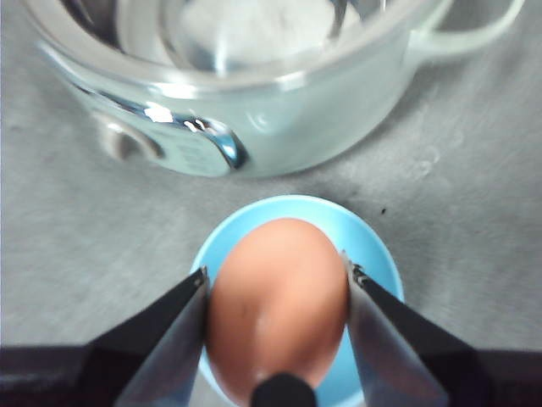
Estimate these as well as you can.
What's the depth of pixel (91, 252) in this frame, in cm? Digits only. 28.4
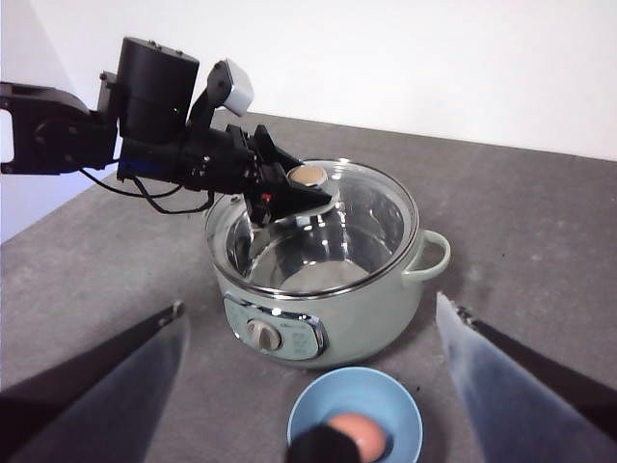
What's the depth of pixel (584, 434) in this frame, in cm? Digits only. 7.5
